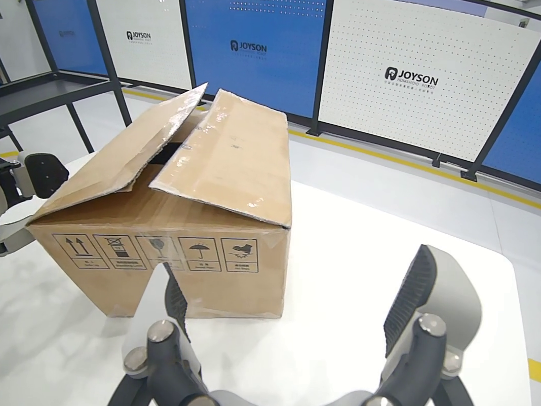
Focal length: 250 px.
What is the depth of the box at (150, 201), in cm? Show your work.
Actual span ≈ 22.1 cm
Endpoints: (47, 201), (290, 201)
Span in the image = 290 - 47 = 243 px
Depth = focal length * actual span / span in the image = 250 * 22.1 / 243 = 22.7 cm
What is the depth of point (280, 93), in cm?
239.3
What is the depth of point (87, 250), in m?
0.223
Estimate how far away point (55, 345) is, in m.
0.285
